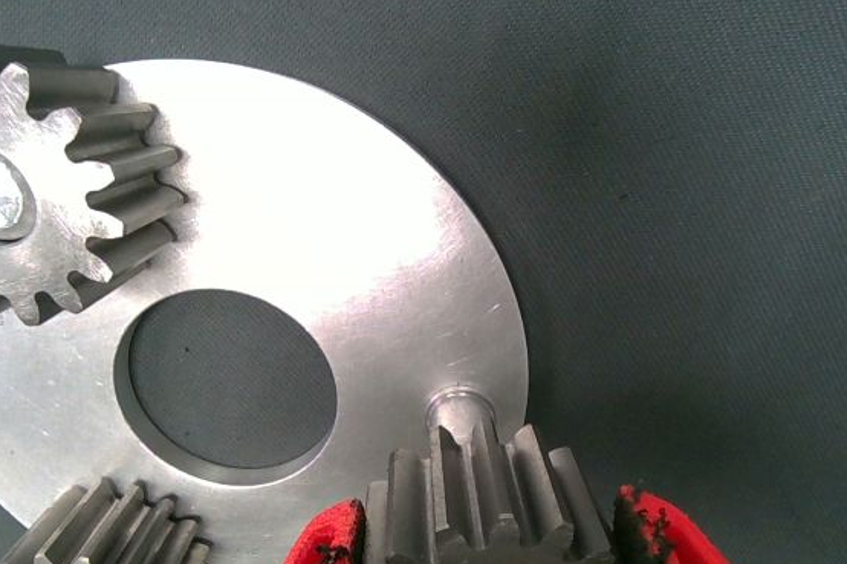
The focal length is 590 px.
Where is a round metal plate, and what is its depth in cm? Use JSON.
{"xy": [315, 216], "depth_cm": 11.6}
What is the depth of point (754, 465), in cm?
15.5
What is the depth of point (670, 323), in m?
0.136
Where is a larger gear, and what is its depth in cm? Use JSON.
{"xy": [57, 200], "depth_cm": 8.8}
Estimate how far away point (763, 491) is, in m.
0.158
